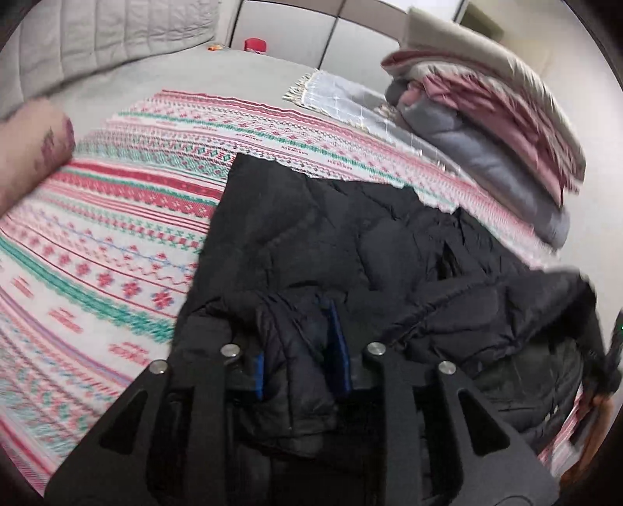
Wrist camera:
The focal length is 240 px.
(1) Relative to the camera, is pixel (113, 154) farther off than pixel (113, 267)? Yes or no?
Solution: Yes.
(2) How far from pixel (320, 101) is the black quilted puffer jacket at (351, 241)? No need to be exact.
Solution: 0.48 meters.
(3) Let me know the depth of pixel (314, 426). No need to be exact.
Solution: 0.08 meters.
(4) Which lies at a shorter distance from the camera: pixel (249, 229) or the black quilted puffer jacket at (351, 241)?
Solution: Pixel (249, 229).
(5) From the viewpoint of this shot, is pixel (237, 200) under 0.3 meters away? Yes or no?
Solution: Yes.
